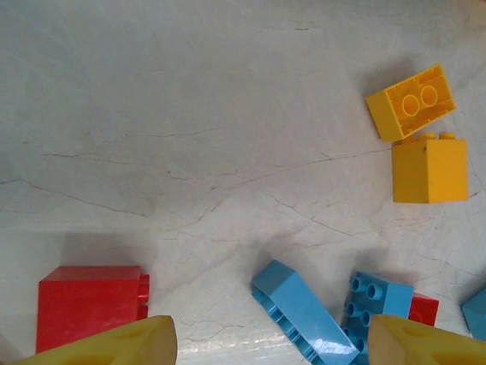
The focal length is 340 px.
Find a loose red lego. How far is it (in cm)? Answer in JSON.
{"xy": [90, 296], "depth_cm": 14.1}
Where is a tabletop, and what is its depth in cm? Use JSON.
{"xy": [214, 103], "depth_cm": 18.7}
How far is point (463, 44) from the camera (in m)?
0.245
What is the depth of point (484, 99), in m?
0.254
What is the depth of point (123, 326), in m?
0.081
